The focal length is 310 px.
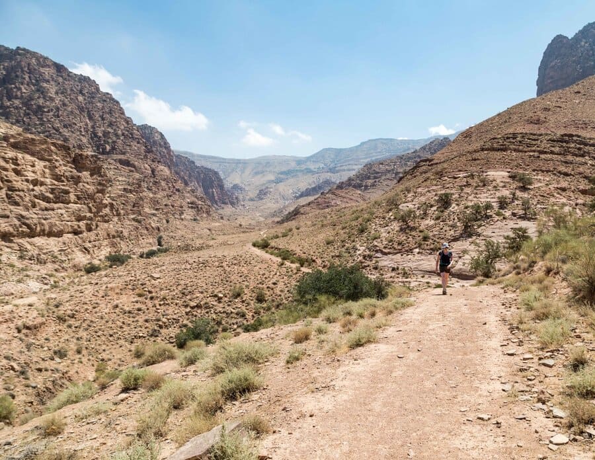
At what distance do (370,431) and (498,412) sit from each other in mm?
1630

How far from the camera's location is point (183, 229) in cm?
6500

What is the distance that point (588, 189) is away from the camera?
2156cm

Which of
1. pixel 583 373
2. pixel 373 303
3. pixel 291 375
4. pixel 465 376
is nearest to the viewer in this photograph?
pixel 583 373

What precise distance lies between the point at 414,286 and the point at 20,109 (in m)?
93.9

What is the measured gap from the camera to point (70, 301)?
57.8 ft

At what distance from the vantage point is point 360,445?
146 inches

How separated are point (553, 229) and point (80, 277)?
3339 centimetres

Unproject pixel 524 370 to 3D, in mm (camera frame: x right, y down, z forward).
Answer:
(3500, 2165, 4707)

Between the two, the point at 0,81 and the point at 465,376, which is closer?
the point at 465,376

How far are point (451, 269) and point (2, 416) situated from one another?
18935 millimetres

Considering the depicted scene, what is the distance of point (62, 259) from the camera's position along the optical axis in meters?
28.0

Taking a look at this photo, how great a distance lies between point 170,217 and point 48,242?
40.5 metres

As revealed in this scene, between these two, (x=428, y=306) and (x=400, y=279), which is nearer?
(x=428, y=306)

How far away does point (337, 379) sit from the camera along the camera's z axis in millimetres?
5602

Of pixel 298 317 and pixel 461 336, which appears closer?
pixel 461 336

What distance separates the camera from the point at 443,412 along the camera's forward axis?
13.4ft

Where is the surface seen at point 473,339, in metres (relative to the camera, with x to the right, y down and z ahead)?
(3.65, 2.27, 6.33)

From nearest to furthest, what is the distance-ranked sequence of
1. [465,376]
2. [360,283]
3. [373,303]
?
[465,376], [373,303], [360,283]

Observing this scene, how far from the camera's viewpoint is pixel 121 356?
14.3 metres

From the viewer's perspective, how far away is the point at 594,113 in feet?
106

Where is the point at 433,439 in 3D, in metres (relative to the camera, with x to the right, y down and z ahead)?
(1.60, 2.46, 3.60)

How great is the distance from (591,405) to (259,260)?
79.4 ft
